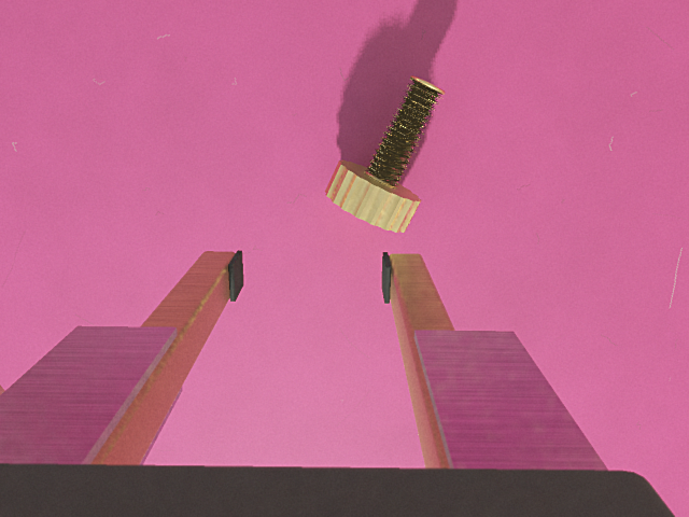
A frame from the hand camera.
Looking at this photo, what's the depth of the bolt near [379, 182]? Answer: 0.213m
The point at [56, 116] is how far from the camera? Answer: 0.233m
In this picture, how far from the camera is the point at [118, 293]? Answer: 0.260m
